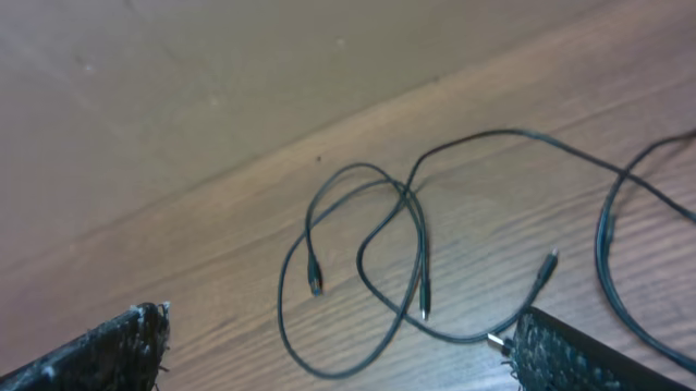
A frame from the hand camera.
- Estimate depth: the spot at pixel (304, 361).
A) 23.7 cm
B) 33.7 cm
C) 47.9 cm
D) 68.1 cm
- B) 33.7 cm
- Between the spot at pixel (643, 229) and the spot at pixel (182, 283), which is nearer the lens?
A) the spot at pixel (182, 283)
B) the spot at pixel (643, 229)
- B) the spot at pixel (643, 229)
- Range to the spot at pixel (348, 215)?
A) 24.6 cm
B) 72.1 cm
C) 42.1 cm
- C) 42.1 cm
- distance camera the spot at pixel (383, 71)
A) 23.5 cm
B) 48.6 cm
- B) 48.6 cm
